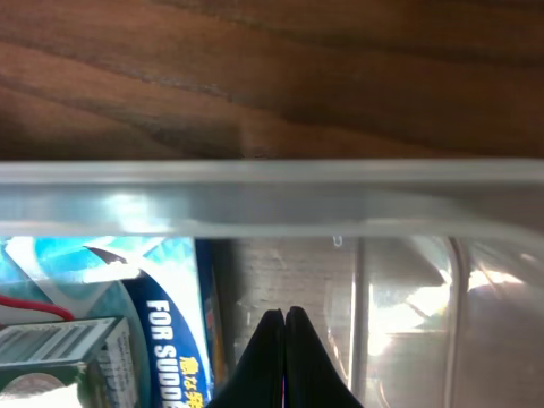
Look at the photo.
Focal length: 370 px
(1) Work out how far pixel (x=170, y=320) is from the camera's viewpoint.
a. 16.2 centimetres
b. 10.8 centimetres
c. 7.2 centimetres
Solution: b.
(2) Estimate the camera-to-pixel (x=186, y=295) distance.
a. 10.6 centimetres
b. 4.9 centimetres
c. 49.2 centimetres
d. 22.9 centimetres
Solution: a.
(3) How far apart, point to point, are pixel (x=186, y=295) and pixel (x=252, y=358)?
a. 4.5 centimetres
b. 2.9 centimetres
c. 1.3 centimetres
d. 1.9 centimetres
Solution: a.
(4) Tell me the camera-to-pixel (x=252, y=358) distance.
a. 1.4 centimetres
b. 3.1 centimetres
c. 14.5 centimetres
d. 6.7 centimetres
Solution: d.
